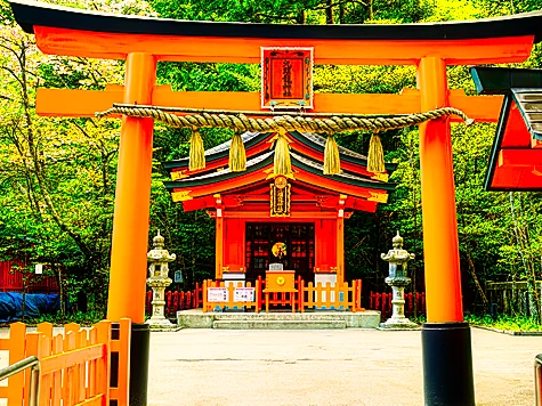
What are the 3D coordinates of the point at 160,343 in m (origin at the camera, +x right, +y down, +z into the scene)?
(-2.29, 2.92, 12.42)

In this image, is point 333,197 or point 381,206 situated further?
point 381,206

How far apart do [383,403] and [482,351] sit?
211 inches

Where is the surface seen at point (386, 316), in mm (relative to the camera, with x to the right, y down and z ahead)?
(3898, 3841, 19825)

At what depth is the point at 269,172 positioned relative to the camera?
56.2 feet

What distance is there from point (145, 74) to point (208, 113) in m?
0.81

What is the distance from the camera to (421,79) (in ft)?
21.2

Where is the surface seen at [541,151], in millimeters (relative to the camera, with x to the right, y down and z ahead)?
(2421, -466, 5203)

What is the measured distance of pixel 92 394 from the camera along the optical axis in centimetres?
470

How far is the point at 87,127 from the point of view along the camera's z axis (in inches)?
737

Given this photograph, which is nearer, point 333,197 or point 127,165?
point 127,165

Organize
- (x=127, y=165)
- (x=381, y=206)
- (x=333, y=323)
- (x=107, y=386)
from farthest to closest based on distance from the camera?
(x=381, y=206), (x=333, y=323), (x=127, y=165), (x=107, y=386)

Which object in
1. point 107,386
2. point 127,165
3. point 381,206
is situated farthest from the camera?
point 381,206

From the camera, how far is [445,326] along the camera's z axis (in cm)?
584

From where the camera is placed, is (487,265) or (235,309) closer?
(235,309)

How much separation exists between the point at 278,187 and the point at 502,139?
41.3 feet

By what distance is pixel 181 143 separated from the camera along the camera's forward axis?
82.2 feet

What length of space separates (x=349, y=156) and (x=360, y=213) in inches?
207

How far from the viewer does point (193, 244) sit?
78.2 feet

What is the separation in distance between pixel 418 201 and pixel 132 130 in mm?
15132

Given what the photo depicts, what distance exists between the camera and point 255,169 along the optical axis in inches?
676

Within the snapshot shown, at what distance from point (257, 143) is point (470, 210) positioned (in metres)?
7.50

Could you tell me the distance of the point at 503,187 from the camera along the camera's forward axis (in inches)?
236
